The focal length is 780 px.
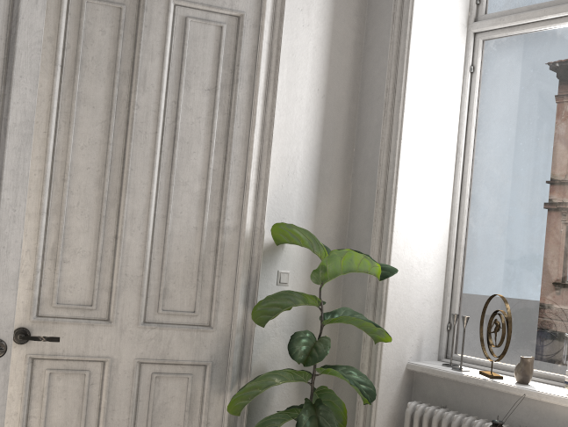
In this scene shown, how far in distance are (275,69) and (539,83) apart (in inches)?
55.5

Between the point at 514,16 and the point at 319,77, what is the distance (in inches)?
44.3

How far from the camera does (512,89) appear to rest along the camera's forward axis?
423cm

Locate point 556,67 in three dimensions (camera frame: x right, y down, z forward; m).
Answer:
(1.43, -0.77, 4.02)

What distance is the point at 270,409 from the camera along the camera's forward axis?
4.12 meters

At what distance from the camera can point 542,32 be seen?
4114mm

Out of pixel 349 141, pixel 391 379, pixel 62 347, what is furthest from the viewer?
pixel 349 141

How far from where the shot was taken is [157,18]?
391 cm

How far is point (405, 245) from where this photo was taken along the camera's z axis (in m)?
4.20

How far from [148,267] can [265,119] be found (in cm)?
95

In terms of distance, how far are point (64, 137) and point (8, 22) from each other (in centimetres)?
66

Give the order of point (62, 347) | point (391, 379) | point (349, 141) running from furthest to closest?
point (349, 141) > point (391, 379) > point (62, 347)

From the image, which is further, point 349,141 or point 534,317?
point 349,141

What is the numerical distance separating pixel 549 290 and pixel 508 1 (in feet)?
5.38

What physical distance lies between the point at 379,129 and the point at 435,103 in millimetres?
354

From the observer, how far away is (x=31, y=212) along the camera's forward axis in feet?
12.3

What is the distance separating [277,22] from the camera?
160 inches

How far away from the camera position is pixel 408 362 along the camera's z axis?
423 centimetres

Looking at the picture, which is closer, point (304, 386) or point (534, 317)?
point (534, 317)

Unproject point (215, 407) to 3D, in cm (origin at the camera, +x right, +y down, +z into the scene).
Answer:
(-34, 98, 394)

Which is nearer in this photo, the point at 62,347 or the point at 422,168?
the point at 62,347

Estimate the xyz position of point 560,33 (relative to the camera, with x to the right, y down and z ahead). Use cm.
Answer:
(145, -95, 403)

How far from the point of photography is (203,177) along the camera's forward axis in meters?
3.97
